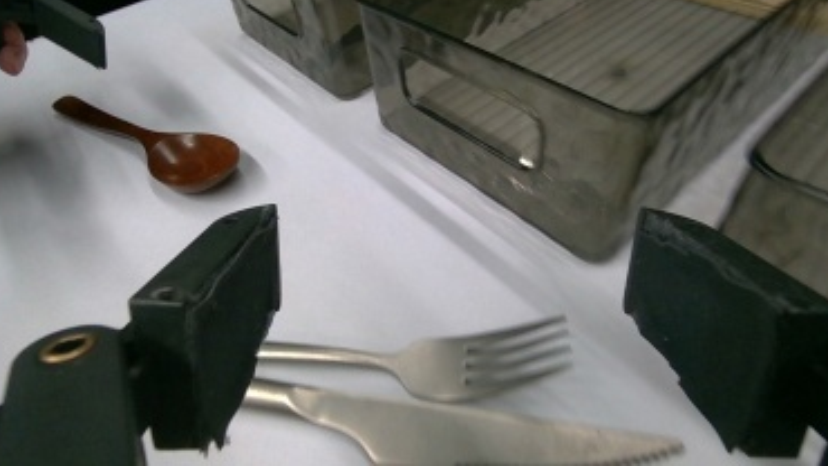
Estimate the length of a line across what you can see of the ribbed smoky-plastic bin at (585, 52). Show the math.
Real size ≈ 20.3 cm
Opposite edges: (377, 95), (779, 95)
Apparent size = 779 - 377 = 402 px
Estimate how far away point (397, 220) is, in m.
0.230
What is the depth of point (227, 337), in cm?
7.2
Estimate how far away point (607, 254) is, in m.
0.197
